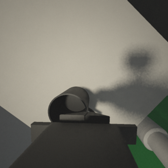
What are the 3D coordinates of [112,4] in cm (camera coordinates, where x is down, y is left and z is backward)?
(-23.8, -8.6, -24.7)

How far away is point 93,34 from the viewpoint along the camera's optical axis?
0.26m

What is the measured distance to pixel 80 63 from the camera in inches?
11.03

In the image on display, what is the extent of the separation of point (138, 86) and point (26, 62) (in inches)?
14.80

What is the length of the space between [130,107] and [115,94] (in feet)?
0.23

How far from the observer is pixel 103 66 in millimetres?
273

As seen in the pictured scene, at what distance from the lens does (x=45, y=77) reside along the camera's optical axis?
29.9 cm

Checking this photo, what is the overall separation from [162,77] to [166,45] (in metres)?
0.10

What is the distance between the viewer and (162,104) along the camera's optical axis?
0.56m

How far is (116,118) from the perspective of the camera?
0.29m

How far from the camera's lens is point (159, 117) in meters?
0.52

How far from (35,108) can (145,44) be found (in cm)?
42.3

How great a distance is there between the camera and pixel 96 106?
11.50 inches

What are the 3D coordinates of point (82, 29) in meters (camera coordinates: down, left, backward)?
(-0.168, 0.002, -0.266)

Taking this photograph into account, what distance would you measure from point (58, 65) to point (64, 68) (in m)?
0.02

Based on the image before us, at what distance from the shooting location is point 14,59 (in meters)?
0.30

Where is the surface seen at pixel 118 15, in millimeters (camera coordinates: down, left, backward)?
(-209, -106, -248)
